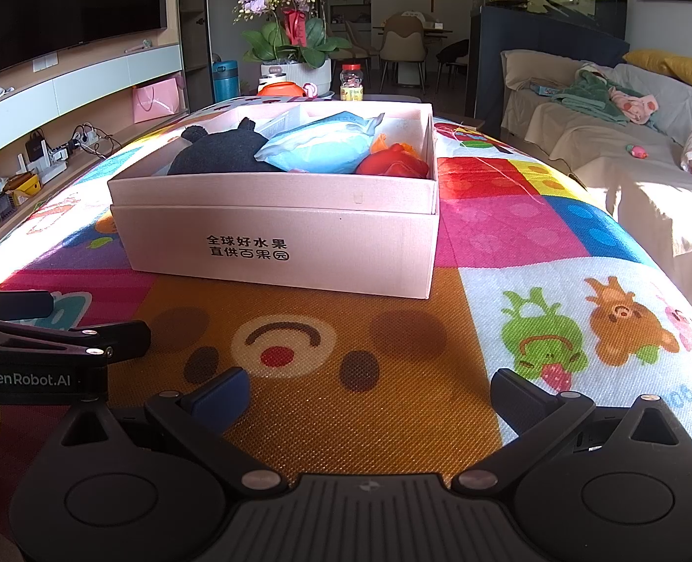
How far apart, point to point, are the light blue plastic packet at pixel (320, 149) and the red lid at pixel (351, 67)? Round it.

around 1.11 meters

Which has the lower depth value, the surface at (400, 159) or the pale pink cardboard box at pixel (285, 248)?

the pale pink cardboard box at pixel (285, 248)

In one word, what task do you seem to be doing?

Sorting

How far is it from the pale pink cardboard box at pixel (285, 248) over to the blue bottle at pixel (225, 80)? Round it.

around 0.78 meters

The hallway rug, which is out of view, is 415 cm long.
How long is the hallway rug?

415 cm

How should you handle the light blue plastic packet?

Grip it gently so the soft plastic packaging doesn't get crushed or torn.

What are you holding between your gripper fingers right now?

Nothing, the gripper is empty

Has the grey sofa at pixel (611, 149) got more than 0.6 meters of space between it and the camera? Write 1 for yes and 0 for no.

1

